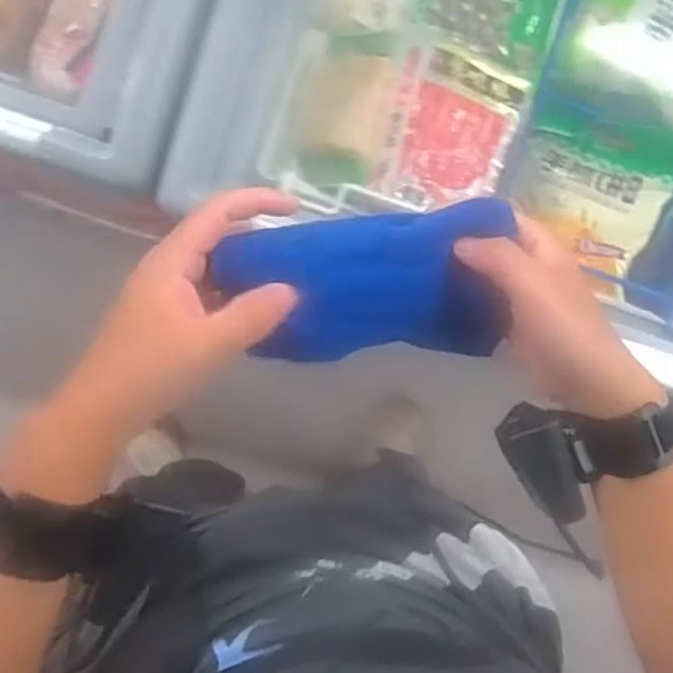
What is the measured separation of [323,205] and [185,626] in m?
0.515

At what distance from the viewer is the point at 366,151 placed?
829mm

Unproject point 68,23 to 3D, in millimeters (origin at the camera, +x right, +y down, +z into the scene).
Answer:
(-312, -369, 902)

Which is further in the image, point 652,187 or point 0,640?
point 652,187

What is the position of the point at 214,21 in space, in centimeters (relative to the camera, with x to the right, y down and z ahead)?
(-11.9, -31.2, 74.9)

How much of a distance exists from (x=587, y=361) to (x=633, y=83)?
730mm

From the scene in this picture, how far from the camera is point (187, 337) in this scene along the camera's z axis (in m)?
0.366

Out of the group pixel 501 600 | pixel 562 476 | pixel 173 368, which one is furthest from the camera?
pixel 501 600

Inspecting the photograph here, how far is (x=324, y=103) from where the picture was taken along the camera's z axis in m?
0.862

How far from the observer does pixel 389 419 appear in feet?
4.935

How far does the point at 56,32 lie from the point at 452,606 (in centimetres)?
80.9

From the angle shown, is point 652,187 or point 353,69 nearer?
point 353,69

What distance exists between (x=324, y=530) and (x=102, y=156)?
452 millimetres

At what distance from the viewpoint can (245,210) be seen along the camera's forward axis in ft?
1.272

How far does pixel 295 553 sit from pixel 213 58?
50.4 cm

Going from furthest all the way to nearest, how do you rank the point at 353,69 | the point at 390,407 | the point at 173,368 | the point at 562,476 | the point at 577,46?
1. the point at 390,407
2. the point at 577,46
3. the point at 353,69
4. the point at 562,476
5. the point at 173,368

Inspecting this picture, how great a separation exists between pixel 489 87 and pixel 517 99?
3.8 cm

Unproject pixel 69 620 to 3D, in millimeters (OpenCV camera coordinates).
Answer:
(-134, 144, 399)

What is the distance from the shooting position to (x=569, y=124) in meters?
0.990

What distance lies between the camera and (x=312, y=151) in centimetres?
85.9

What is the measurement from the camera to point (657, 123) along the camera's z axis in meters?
0.966

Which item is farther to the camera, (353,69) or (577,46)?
(577,46)

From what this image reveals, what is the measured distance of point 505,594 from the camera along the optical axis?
0.505m
